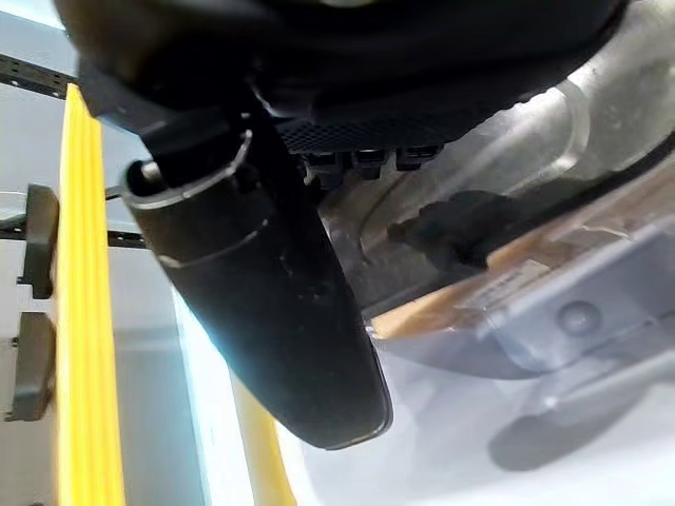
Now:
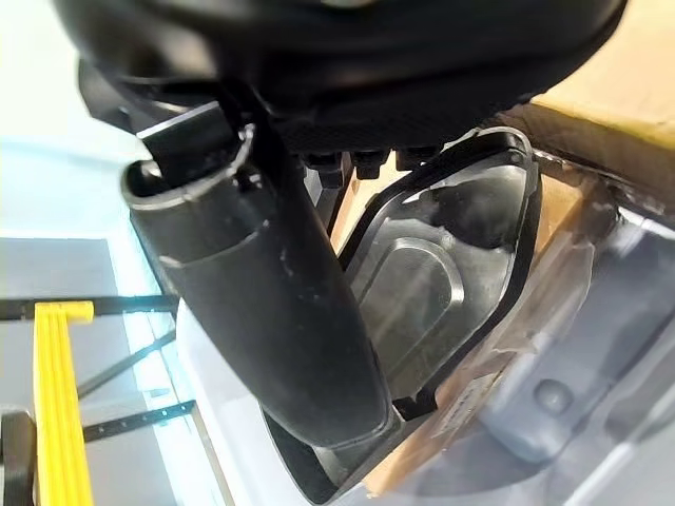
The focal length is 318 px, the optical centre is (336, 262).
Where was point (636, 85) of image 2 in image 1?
out of view
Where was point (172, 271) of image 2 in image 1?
on the gripper
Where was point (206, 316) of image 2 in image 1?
on the gripper
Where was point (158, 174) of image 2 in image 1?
on the gripper
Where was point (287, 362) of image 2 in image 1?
on the gripper
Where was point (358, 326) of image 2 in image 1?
on the gripper
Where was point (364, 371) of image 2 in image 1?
on the gripper
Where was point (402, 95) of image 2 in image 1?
on the gripper
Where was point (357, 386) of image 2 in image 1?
on the gripper
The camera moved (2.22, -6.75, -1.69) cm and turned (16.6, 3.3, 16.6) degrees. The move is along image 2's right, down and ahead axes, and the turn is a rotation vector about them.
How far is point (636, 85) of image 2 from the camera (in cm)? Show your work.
In image 1: out of view, so can't triangulate
Depth by eye: about 13.9 cm
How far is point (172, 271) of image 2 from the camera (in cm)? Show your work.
In image 1: it moves with the camera, so can't triangulate
Depth by eye: about 6.1 cm
